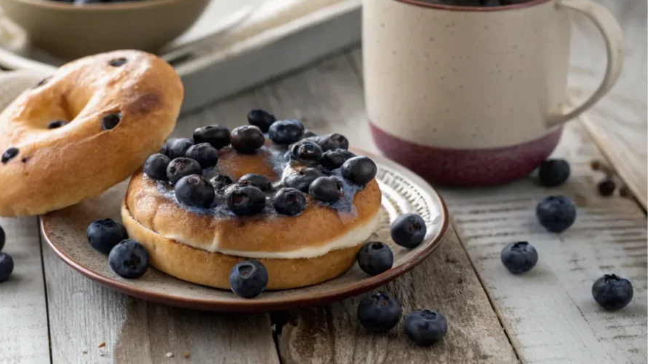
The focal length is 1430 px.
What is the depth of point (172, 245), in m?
0.604
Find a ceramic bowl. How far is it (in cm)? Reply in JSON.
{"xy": [101, 19], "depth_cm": 80.7}
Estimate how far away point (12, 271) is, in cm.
65.2
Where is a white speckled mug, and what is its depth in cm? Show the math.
Position in the image: (472, 67)
Opposite edges: (367, 90), (620, 36)
Size in the image = sqrt((620 - 367)^2 + (90 - 36)^2) = 259 px
Actual size ≈ 12.6 cm
Distance = focal length * actual size / size in the image = 1430 * 12.6 / 259 = 69.6 cm
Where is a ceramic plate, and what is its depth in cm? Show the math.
Position in the image: (214, 299)
Opposite edges: (67, 263), (444, 233)
Size in the image = sqrt((444 - 67)^2 + (263 - 233)^2) = 378 px
Actual size ≈ 16.3 cm
Distance = focal length * actual size / size in the image = 1430 * 16.3 / 378 = 61.7 cm
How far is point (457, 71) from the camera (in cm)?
68.5
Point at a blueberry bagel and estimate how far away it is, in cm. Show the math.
Position in the image: (254, 204)
Opposite edges: (122, 208), (380, 200)
Size in the image = sqrt((380 - 122)^2 + (208 - 200)^2) = 258 px
Actual size ≈ 11.0 cm
Distance = focal length * actual size / size in the image = 1430 * 11.0 / 258 = 61.0 cm
